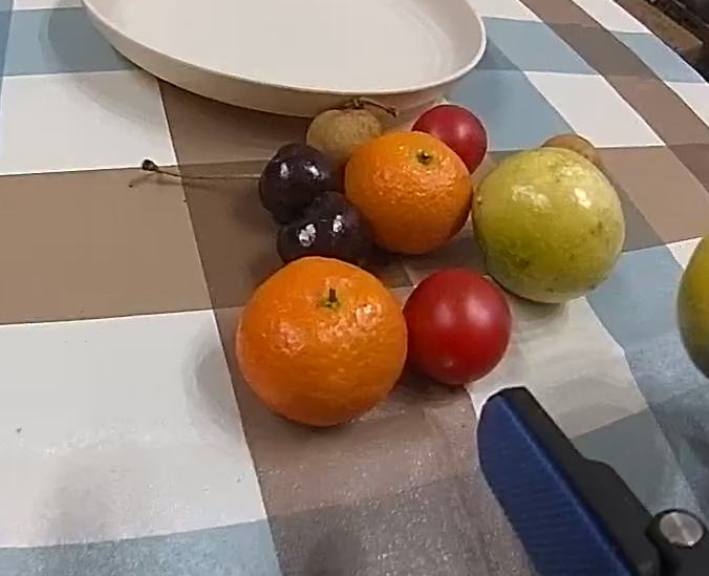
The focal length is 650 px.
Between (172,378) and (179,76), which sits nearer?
(172,378)

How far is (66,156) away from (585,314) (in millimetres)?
236

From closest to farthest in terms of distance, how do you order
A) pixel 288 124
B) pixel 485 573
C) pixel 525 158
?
1. pixel 485 573
2. pixel 525 158
3. pixel 288 124

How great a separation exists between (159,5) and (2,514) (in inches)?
12.21

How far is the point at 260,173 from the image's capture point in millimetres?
278

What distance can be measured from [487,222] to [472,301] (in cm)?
4.2

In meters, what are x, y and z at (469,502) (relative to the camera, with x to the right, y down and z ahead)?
(0.039, 0.069, 0.198)

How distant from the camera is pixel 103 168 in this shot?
0.836 feet

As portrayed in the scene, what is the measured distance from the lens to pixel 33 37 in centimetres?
30.6

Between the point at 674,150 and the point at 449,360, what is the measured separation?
289 millimetres

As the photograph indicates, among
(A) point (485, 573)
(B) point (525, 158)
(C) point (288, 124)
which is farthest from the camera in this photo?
(C) point (288, 124)

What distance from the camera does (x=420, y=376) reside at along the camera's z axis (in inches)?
8.91

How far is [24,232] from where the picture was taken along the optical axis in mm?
221

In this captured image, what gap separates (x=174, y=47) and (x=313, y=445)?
0.234 m

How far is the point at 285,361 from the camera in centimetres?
18.1

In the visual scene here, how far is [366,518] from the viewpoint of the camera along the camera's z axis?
0.612 ft

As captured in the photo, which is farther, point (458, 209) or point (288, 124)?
point (288, 124)

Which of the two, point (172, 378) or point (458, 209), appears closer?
point (172, 378)

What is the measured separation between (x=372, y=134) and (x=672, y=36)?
1.789m

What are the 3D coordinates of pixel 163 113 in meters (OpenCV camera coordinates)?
(-0.090, -0.083, 0.289)

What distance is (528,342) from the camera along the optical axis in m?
0.252

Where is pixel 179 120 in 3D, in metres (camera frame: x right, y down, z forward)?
(-0.081, -0.079, 0.288)

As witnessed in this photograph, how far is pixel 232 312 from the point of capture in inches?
8.85
